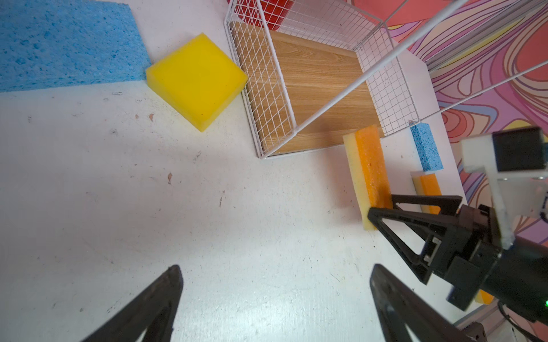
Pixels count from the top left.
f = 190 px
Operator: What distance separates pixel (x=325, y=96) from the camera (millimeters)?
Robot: In this image, the depth of pixel (x=325, y=96) is roughly 331 mm.
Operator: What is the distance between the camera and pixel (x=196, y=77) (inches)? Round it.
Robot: The range from the camera to pixel (x=196, y=77) is 8 in.
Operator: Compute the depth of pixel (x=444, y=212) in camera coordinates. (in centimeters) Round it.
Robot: The distance between the lens and pixel (x=444, y=212) is 23 cm.
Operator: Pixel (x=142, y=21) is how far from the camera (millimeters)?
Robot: The depth of pixel (x=142, y=21) is 223 mm.
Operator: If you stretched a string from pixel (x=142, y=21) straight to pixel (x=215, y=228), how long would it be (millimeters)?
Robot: Measured in 3D, the distance from pixel (x=142, y=21) to pixel (x=215, y=228) is 239 mm.
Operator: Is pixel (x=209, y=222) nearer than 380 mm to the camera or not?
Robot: yes
